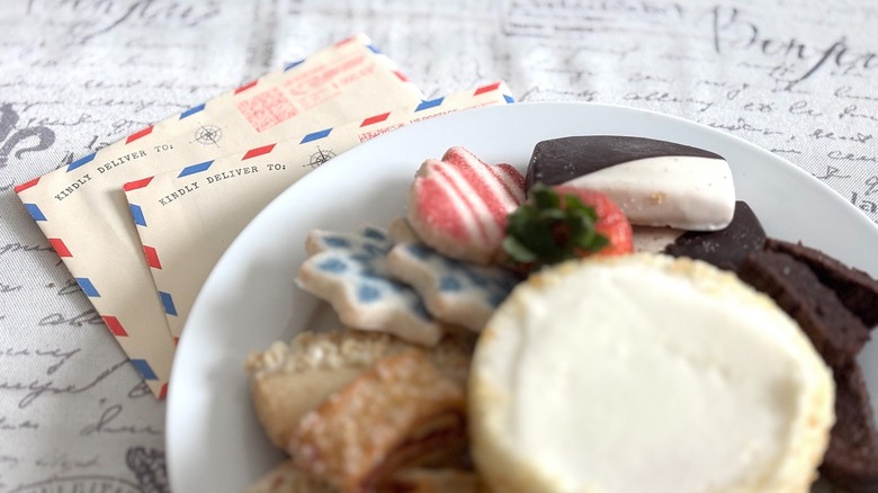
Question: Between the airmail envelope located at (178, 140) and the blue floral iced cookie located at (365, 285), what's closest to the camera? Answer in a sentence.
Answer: The blue floral iced cookie is closer to the camera.

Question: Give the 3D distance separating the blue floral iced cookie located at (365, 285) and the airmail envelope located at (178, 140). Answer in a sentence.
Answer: My estimate is 14.3 centimetres.

